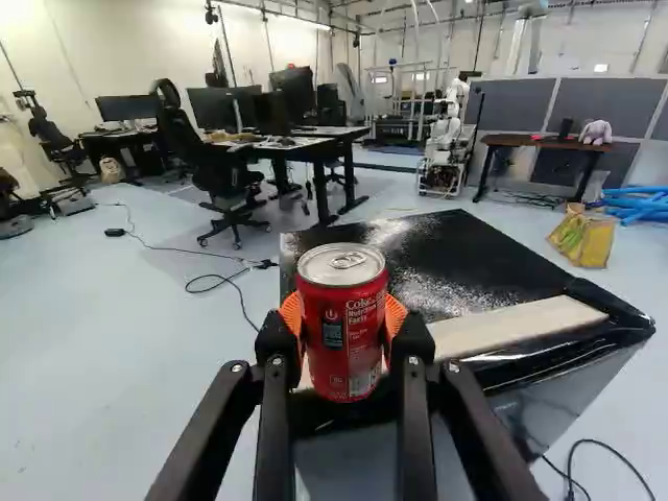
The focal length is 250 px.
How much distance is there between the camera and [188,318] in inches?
57.04

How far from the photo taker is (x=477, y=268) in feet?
1.413

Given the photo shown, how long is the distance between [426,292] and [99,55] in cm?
630.4

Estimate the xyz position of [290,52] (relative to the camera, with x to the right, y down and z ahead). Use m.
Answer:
(-1.327, -5.210, 6.143)

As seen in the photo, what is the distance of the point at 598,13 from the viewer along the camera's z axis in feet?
16.490

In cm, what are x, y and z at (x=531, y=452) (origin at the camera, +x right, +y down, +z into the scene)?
(34.7, 35.4, 45.0)

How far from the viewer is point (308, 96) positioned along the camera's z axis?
2.231 metres

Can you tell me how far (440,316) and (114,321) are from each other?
1869 mm

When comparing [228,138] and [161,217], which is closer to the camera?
[228,138]

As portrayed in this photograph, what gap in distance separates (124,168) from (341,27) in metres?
6.109

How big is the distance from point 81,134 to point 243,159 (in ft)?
14.825

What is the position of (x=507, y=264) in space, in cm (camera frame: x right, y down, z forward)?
(28.7, 0.6, 43.6)

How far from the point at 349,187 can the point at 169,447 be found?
2.446m

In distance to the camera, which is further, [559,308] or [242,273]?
[242,273]

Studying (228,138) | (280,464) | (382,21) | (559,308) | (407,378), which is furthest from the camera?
(382,21)

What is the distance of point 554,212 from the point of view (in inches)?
99.84

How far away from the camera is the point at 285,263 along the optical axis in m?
0.476

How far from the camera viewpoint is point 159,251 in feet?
7.060

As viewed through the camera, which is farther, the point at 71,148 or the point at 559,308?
the point at 71,148

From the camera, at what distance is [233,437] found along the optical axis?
111 millimetres

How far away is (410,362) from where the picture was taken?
0.126 metres

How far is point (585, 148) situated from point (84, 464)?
3681 millimetres

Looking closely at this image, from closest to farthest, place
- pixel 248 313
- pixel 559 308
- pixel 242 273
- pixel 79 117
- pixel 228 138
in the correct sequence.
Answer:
pixel 559 308, pixel 248 313, pixel 242 273, pixel 228 138, pixel 79 117
